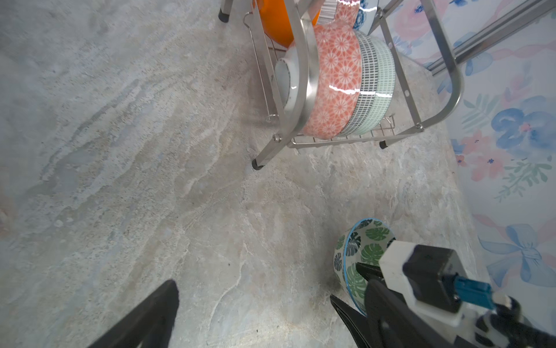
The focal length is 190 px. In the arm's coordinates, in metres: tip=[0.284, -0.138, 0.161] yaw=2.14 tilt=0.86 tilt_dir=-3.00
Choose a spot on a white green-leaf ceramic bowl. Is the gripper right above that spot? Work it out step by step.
White green-leaf ceramic bowl: pixel (362, 244)
Where the gripper would land: (213, 263)
Gap right in the image: about 0.231 m
Gap up in the image: about 0.017 m
Image right, in the arm's axes = (cos(yaw), sin(yaw)) = (cos(2.14), sin(2.14)) = (-0.539, 0.842)
Image up, in the arm's axes = (-sin(yaw), cos(yaw)) = (-0.842, -0.539)
Move = gap right * image right + gap up * image up = 0.231 * (-0.539, 0.842) + 0.017 * (-0.842, -0.539) = (-0.139, 0.185) m
New position = tip + move = (0.284, -0.138) + (-0.139, 0.185) = (0.145, 0.047) m
Length of the move = sqrt((-0.139)^2 + 0.185^2) = 0.231 m
Lined up (within 0.02 m)? 0.231 >= 0.02, so no
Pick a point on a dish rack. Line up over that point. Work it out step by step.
Dish rack: pixel (288, 138)
Where the gripper would land: (213, 263)
Gap right in the image: about 0.046 m
Gap up in the image: about 0.115 m
Image right, in the arm's axes = (cos(yaw), sin(yaw)) = (cos(2.14), sin(2.14)) = (-0.539, 0.842)
Image up, in the arm's axes = (-sin(yaw), cos(yaw)) = (-0.842, -0.539)
Move = gap right * image right + gap up * image up = 0.046 * (-0.539, 0.842) + 0.115 * (-0.842, -0.539) = (-0.122, -0.023) m
New position = tip + move = (0.284, -0.138) + (-0.122, -0.023) = (0.162, -0.161) m
Length of the move = sqrt((-0.122)^2 + (-0.023)^2) = 0.124 m
Lined up to begin with (within 0.02 m)? 0.124 >= 0.02, so no
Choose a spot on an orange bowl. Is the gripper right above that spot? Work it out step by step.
Orange bowl: pixel (275, 19)
Where the gripper would land: (213, 263)
Gap right in the image: about 0.031 m
Gap up in the image: about 0.256 m
Image right, in the arm's axes = (cos(yaw), sin(yaw)) = (cos(2.14), sin(2.14)) = (-0.539, 0.842)
Image up, in the arm's axes = (-sin(yaw), cos(yaw)) = (-0.842, -0.539)
Move = gap right * image right + gap up * image up = 0.031 * (-0.539, 0.842) + 0.256 * (-0.842, -0.539) = (-0.232, -0.112) m
New position = tip + move = (0.284, -0.138) + (-0.232, -0.112) = (0.052, -0.250) m
Length of the move = sqrt((-0.232)^2 + (-0.112)^2) = 0.258 m
Lined up (within 0.02 m)? 0.258 >= 0.02, so no
